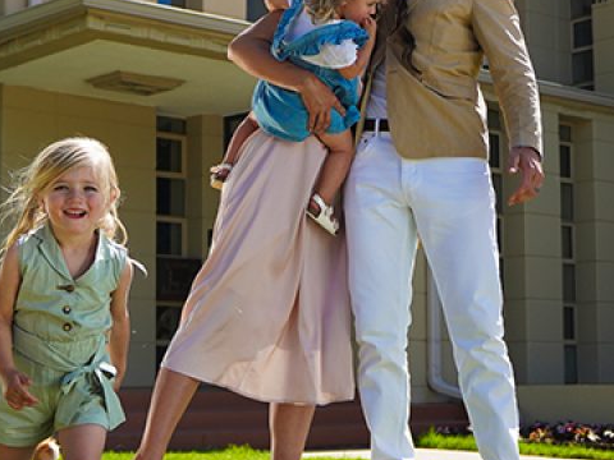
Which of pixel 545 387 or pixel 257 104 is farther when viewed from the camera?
pixel 545 387

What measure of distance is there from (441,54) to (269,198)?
77 cm

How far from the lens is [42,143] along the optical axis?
14.2m

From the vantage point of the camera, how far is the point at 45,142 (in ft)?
46.6

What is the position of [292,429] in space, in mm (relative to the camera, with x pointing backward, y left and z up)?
(-4668, 51, -707)

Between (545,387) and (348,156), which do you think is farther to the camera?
(545,387)

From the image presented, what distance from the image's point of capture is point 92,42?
12.1 meters

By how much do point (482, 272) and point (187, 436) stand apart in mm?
6641

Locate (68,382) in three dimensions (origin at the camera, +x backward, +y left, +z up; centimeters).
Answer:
(-376, 68, -43)

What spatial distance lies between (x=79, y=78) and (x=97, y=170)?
1023 cm

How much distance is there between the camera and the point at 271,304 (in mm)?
4477

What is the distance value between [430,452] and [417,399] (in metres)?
3.92

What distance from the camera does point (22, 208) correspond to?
3993 mm

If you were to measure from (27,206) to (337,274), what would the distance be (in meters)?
1.21

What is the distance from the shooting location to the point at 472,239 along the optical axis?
4.50 meters

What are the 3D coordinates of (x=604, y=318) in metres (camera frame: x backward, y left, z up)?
(-15.99, -3.60, -1.08)

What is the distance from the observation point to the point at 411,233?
4650mm

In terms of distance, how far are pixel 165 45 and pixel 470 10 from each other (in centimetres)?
798

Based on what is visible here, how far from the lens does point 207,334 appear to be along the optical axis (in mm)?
4427

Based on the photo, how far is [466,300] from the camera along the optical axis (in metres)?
4.45
